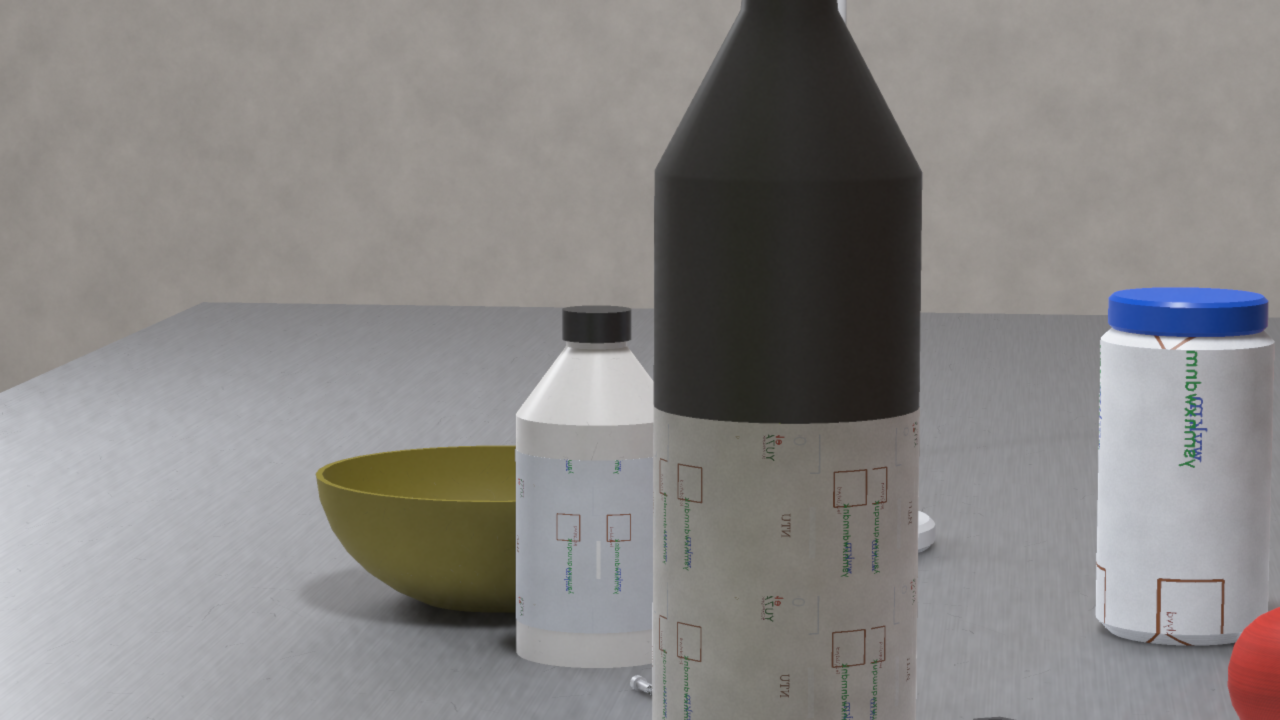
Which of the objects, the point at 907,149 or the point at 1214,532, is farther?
the point at 1214,532

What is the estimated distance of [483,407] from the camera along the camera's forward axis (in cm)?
228.7

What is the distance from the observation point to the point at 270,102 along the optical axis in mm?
4197

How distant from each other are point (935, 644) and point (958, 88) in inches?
95.26

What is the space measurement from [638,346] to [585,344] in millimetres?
1138

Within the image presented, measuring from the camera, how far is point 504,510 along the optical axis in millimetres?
1546

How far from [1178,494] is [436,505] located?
1.071 ft

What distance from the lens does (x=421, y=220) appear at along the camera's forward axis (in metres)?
4.15

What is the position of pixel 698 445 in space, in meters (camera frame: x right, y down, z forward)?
(0.019, 0.028, 1.123)

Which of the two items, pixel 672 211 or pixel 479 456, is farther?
pixel 479 456

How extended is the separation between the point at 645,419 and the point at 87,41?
2908mm

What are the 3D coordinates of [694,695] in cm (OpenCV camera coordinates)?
(1.8, 10.9, 113.4)

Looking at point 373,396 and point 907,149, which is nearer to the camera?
point 907,149

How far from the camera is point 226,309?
2.87 m

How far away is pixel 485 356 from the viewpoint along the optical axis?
2.56 meters

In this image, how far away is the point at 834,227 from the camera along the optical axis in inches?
43.52

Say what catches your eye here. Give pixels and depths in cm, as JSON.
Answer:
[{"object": "bottle", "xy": [586, 501], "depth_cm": 147.2}]

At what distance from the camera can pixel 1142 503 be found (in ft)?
5.00
